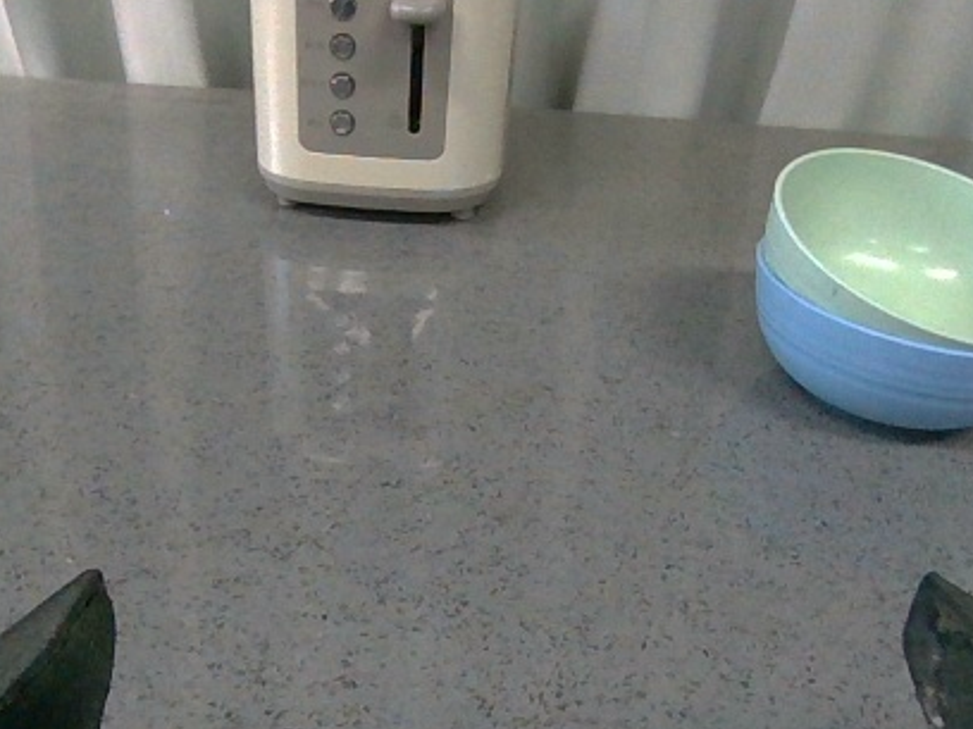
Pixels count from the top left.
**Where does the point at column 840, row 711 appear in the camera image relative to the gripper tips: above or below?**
In the camera image, the point at column 840, row 711 is below the gripper tips.

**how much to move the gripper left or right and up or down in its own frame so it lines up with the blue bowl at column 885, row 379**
Aligning the claw with the blue bowl at column 885, row 379 in the end effector's frame takes 175 millimeters to the right and 105 millimeters down.

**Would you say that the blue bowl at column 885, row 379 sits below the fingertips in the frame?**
No.

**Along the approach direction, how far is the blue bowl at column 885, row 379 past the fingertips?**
246 millimeters more.

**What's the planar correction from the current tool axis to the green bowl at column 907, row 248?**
Shift 227 millimeters to the right and 90 millimeters down.

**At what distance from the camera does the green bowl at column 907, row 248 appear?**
450 millimeters.

